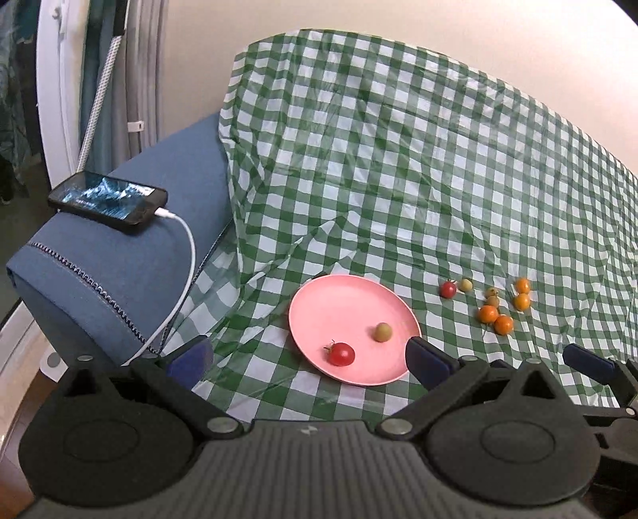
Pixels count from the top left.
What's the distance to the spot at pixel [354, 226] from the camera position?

63.7cm

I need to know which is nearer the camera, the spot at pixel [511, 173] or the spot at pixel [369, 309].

the spot at pixel [369, 309]

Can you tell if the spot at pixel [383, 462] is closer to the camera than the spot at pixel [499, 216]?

yes

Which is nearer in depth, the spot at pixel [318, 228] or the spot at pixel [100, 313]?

the spot at pixel [100, 313]

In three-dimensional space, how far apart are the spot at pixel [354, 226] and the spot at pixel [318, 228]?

9.7cm

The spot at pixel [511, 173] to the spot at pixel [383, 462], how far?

84.3cm

